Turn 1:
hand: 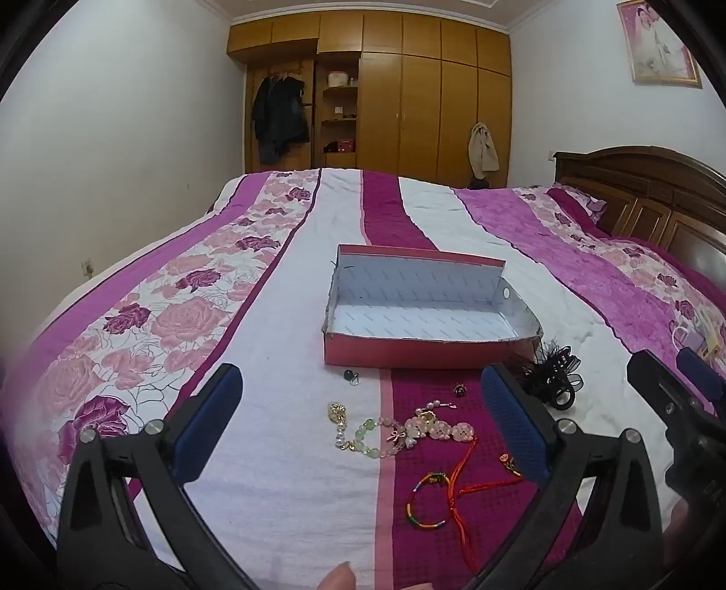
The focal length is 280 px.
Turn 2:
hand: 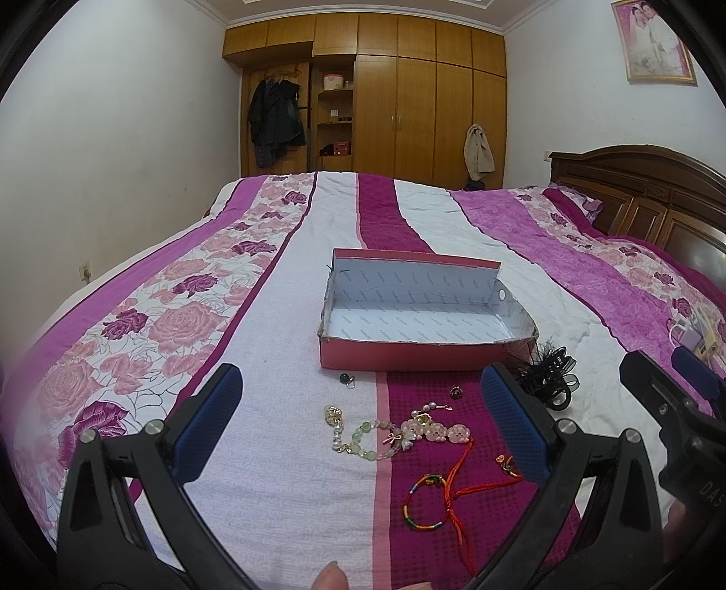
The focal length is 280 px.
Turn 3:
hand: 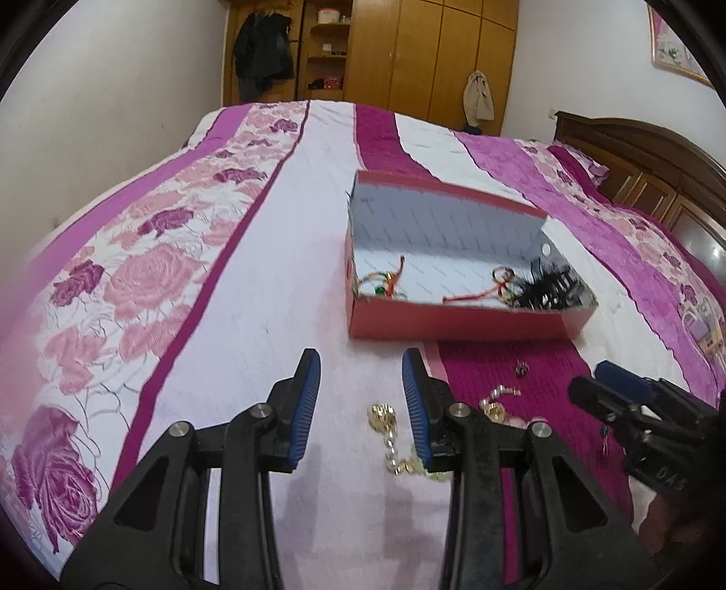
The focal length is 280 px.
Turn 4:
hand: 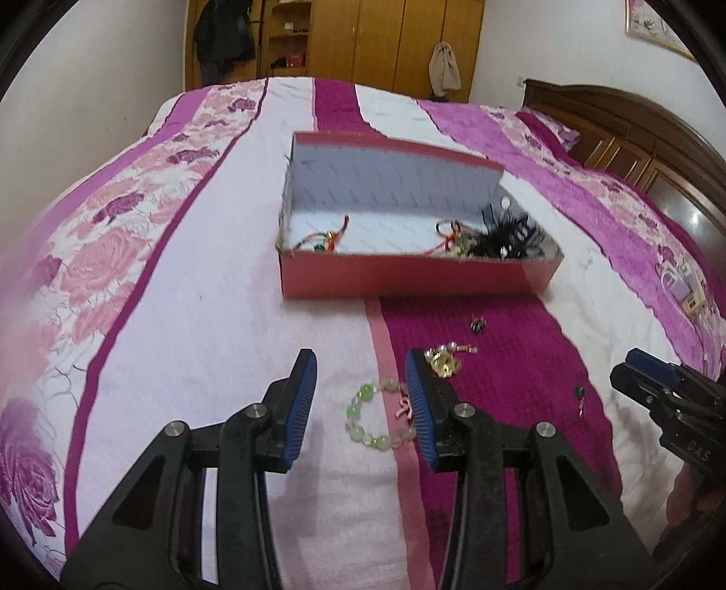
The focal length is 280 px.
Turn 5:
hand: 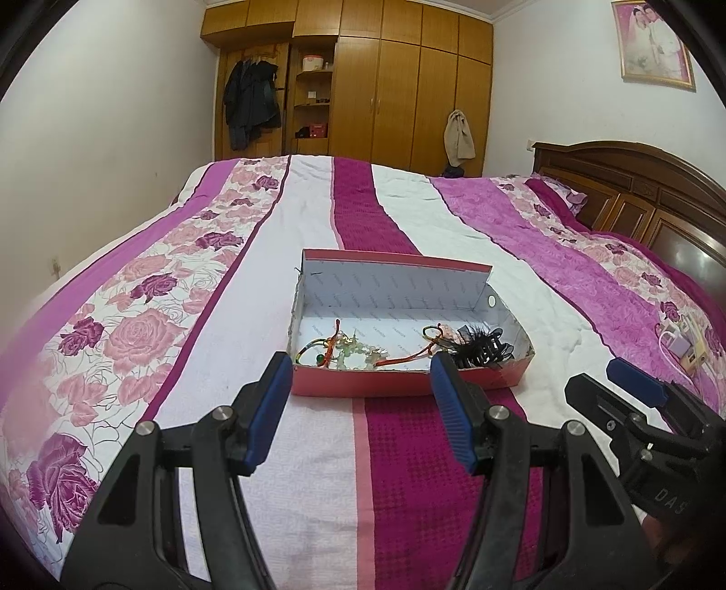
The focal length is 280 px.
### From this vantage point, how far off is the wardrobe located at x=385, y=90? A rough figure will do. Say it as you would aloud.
two thousand ninety-two millimetres

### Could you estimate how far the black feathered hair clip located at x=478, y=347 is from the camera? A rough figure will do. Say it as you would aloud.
two hundred seventy-five millimetres

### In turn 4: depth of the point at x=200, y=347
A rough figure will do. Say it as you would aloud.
one hundred fifty-nine millimetres

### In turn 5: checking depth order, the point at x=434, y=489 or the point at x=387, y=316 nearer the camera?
the point at x=434, y=489

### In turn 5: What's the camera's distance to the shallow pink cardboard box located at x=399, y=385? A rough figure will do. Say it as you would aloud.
two hundred fifty millimetres

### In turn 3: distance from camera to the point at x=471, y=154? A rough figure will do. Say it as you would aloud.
nine hundred fifty millimetres

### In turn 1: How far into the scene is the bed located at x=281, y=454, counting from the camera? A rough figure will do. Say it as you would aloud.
one hundred ninety-six millimetres

